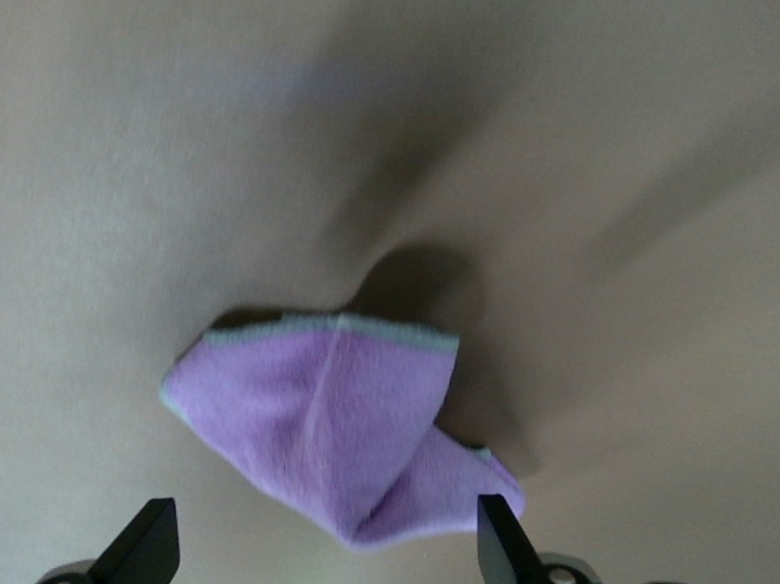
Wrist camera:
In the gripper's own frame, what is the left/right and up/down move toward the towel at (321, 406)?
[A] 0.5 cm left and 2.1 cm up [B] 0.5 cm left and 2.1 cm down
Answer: A
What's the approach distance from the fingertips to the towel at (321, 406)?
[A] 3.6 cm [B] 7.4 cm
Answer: A
